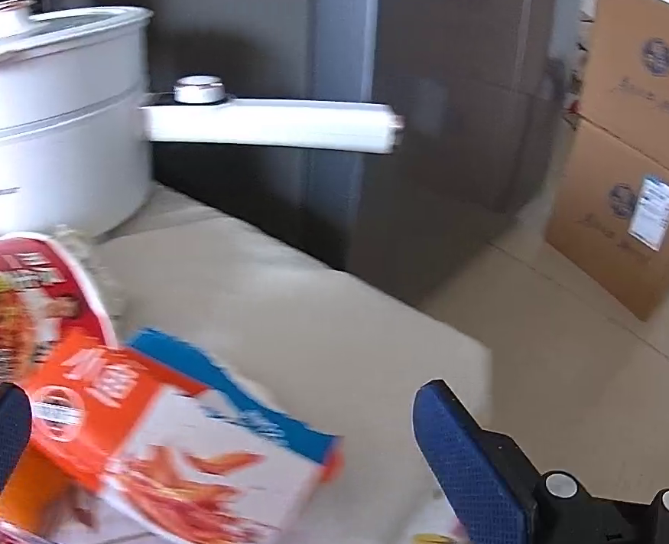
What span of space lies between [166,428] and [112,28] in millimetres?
268

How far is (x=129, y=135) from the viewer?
1.095 feet

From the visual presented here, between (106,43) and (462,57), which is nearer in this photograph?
(106,43)

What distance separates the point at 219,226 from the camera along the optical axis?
390 mm

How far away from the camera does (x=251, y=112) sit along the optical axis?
13.74 inches

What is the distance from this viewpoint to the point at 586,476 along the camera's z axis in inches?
22.44

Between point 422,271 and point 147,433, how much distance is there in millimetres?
582

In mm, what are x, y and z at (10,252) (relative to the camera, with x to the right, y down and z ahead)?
(-183, -10, 223)

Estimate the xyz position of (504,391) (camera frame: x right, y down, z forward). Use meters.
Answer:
(0.269, 0.180, 0.683)

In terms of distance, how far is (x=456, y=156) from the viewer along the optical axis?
2.000ft

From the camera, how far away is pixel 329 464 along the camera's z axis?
19.5 cm

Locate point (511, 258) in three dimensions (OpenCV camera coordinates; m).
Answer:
(0.379, -0.025, 0.956)

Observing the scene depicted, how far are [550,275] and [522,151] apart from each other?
0.26m

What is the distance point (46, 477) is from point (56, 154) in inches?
8.65

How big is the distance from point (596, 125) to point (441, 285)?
0.49 m

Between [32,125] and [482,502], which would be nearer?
[482,502]

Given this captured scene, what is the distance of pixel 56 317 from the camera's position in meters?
0.21

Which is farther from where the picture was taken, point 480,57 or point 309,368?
point 480,57

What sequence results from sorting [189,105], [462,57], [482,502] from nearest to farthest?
[482,502] < [189,105] < [462,57]

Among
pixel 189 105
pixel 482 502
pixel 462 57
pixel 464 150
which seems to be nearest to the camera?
pixel 482 502

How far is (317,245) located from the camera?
0.54 metres

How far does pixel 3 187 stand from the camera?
0.27 metres

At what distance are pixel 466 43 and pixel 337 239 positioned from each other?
283 mm
